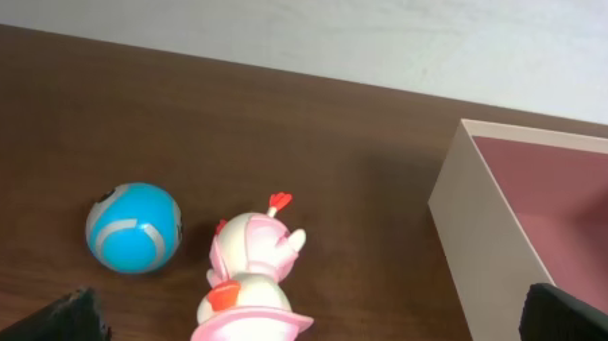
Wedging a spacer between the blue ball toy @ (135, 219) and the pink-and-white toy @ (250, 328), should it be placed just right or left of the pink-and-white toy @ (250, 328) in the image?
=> Left
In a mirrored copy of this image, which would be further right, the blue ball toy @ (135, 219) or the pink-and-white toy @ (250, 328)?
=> The blue ball toy
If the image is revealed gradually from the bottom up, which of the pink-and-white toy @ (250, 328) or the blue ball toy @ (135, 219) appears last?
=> The blue ball toy
